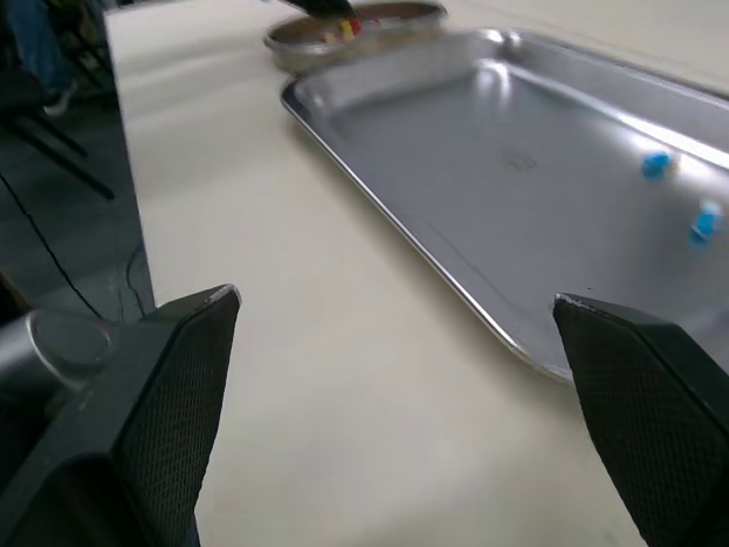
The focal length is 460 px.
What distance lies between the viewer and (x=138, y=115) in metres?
0.377

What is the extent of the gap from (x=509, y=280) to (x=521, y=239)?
0.030 meters

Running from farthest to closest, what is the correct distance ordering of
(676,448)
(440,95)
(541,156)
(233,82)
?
(233,82)
(440,95)
(541,156)
(676,448)

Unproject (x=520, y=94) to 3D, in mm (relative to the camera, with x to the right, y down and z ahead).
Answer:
(114, -132, 335)

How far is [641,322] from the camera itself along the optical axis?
3.02 inches

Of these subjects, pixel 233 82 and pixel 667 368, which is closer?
pixel 667 368

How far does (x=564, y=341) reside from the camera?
0.099 m

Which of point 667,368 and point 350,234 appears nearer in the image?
point 667,368

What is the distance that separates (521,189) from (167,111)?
0.963 feet

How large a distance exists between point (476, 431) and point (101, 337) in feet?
1.082

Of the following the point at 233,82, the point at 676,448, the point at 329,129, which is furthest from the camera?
the point at 233,82

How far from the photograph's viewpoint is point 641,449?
0.071m

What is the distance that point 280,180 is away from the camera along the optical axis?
277 millimetres

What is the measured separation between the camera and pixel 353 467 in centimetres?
14.3

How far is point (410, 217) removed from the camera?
0.688 feet

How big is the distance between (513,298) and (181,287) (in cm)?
15.0

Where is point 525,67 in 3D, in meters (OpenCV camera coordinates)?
(0.128, -0.163, 0.359)

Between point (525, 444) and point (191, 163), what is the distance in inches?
10.45

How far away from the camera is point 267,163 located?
0.294 metres

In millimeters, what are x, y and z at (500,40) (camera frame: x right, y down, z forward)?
(109, -187, 365)

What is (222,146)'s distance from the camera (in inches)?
12.49

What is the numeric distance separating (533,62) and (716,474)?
36.3 centimetres

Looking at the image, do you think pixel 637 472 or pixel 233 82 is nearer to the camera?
pixel 637 472
